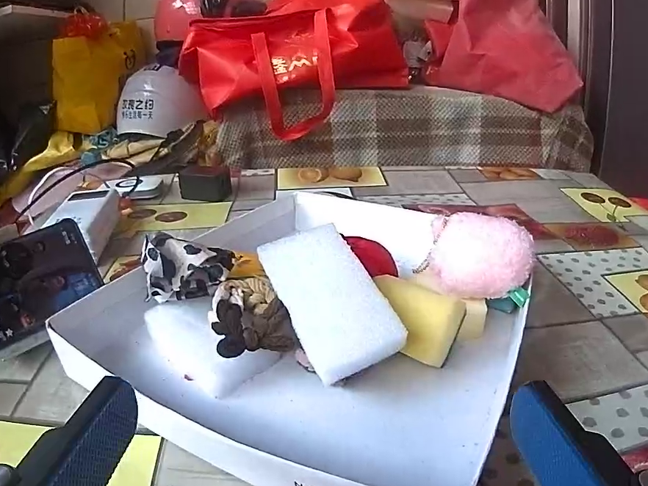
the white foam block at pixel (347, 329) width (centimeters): 5.0
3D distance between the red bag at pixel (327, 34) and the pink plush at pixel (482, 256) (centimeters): 58.4
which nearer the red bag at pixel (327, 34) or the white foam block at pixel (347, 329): white foam block
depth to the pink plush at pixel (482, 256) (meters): 0.288
